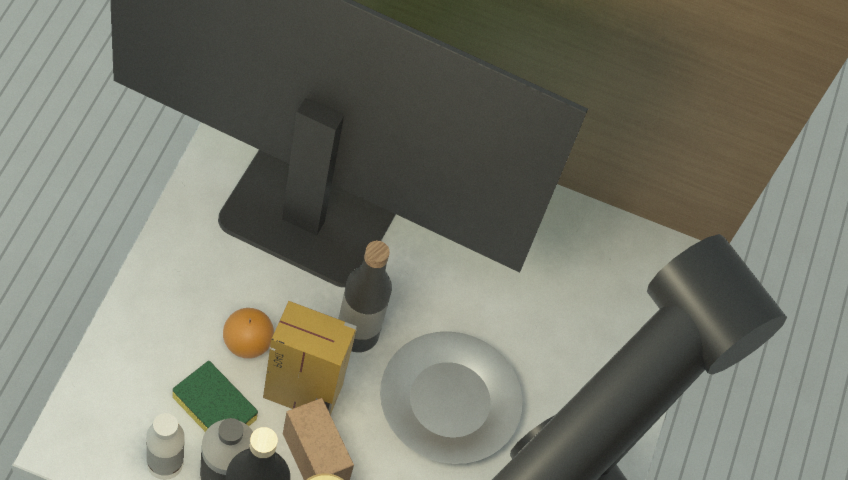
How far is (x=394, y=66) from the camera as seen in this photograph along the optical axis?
1.885m

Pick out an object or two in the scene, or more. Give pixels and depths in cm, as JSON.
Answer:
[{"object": "plate", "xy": [451, 397], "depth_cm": 214.2}, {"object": "bottle", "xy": [165, 447], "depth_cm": 194.8}]

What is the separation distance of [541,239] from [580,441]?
2.088 feet

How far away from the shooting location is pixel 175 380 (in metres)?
2.100

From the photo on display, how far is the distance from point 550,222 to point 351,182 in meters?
0.338

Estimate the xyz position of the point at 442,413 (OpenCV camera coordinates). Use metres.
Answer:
(0.025, 0.233, 2.128)

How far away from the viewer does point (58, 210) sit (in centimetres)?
297.9

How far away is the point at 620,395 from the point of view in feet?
5.567

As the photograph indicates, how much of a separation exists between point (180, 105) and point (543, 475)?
789 mm

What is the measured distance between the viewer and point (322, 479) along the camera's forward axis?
1.945 m

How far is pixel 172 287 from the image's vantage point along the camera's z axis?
2.167m

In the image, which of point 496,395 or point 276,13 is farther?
point 496,395

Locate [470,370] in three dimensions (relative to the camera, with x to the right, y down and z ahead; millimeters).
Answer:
(64, 179, 2166)

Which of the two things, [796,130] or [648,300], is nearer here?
[796,130]

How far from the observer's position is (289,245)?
7.266 feet

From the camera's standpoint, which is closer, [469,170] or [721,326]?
[721,326]

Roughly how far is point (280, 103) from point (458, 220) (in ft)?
0.917

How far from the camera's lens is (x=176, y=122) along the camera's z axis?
311.4 centimetres
